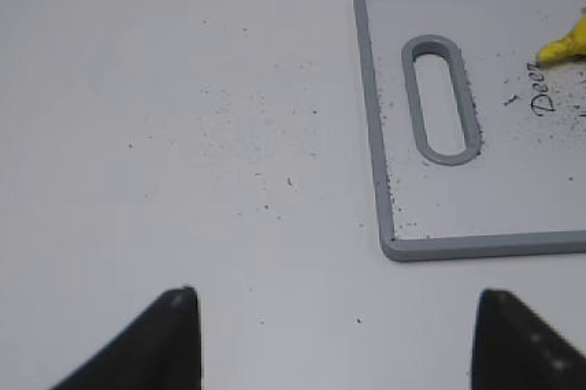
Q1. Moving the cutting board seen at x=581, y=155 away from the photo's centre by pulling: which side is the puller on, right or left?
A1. Right

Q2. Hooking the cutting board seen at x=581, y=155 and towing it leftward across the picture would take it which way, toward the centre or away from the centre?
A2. Toward the centre

